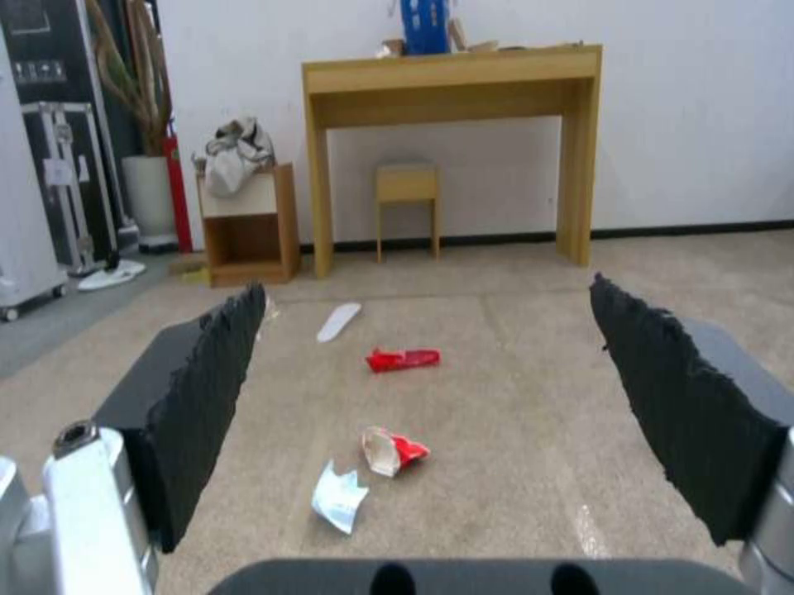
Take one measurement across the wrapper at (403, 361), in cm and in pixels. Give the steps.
Real size ≈ 23.0 cm
Edges: (366, 361), (440, 361)
Apparent size = 440 − 366 = 74 px
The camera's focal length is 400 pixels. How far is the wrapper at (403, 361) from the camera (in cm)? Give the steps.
Depth = focal length × real size ÷ apparent size = 400 × 23.0 ÷ 74 = 124.3 cm
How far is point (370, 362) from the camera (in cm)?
124.4
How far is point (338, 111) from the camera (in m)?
2.201
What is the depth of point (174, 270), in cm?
228.0
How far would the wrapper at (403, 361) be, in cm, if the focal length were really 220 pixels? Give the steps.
Depth = focal length × real size ÷ apparent size = 220 × 23.0 ÷ 74 = 68.4 cm
